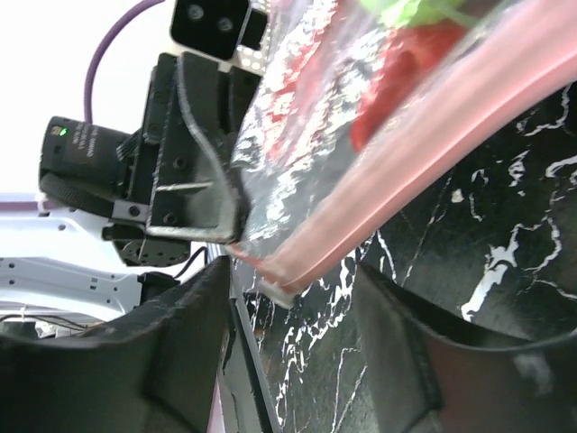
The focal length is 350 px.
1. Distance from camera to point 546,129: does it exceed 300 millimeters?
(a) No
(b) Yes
(a) No
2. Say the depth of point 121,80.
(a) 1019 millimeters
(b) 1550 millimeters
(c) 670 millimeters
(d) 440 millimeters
(c) 670 millimeters
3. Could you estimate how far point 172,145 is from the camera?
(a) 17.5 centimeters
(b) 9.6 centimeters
(a) 17.5 centimeters
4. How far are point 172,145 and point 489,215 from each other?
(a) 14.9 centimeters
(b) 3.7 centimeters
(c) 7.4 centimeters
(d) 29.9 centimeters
(a) 14.9 centimeters
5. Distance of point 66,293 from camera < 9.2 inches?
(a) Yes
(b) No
(b) No
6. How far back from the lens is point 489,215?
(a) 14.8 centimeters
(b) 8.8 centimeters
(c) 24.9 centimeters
(a) 14.8 centimeters
